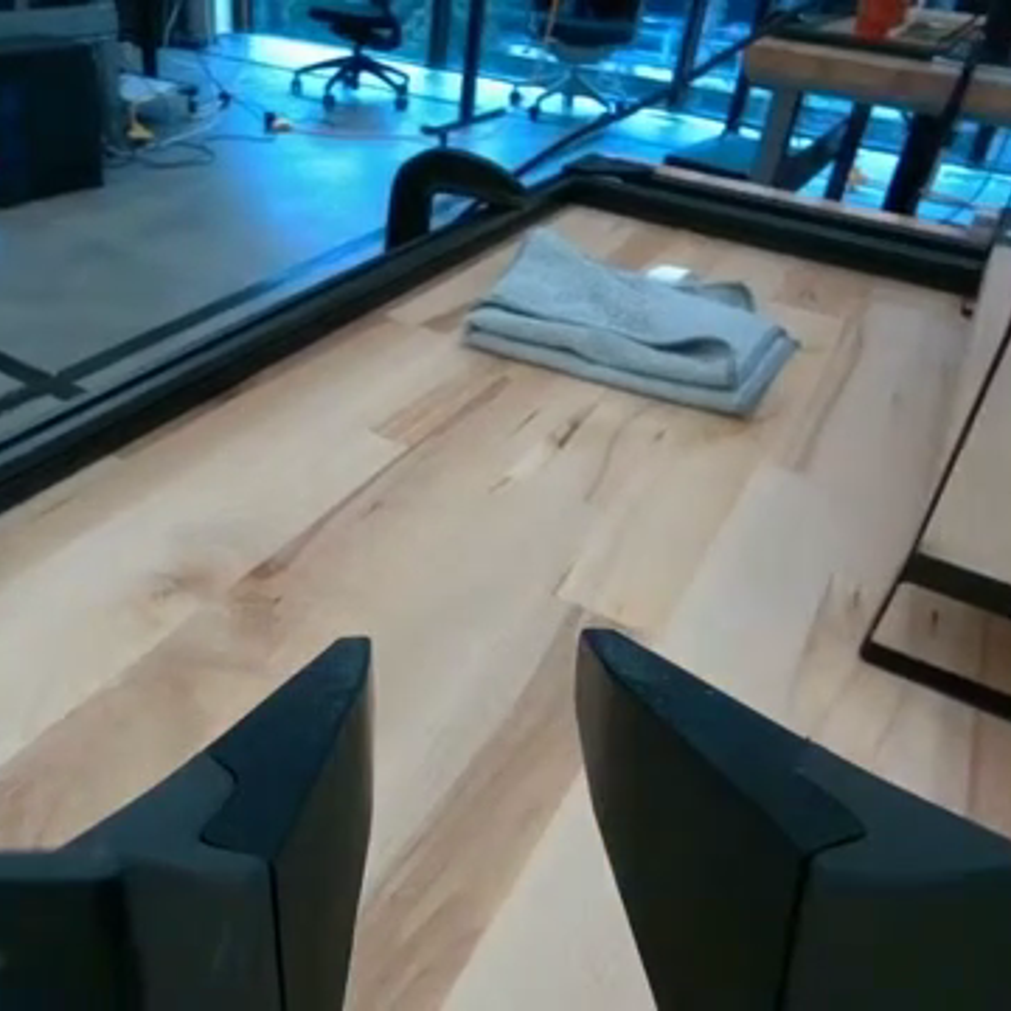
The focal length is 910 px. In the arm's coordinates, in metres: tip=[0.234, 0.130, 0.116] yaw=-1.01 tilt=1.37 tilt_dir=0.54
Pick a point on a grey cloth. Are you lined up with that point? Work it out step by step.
Grey cloth: pixel (675, 341)
Spot straight below the gripper: below the picture
Error right in the picture ≈ 0.145 m
Error up in the picture ≈ 0.368 m
Picture right, in the arm's axes = (cos(yaw), sin(yaw)) = (cos(-1.01), sin(-1.01)) = (0.532, -0.847)
Picture up, in the arm's axes = (-sin(yaw), cos(yaw)) = (0.847, 0.532)
Move = error right × picture right + error up × picture up = 0.145 × (0.532, -0.847) + 0.368 × (0.847, 0.532) = (0.389, 0.073) m
Goal = tip + move = (0.234, 0.130) + (0.389, 0.073) = (0.623, 0.203) m
Length of the move = √(0.389² + 0.073²) = 0.396 m
Lined up (within 0.02 m)? 0.396 ≥ 0.02, so no
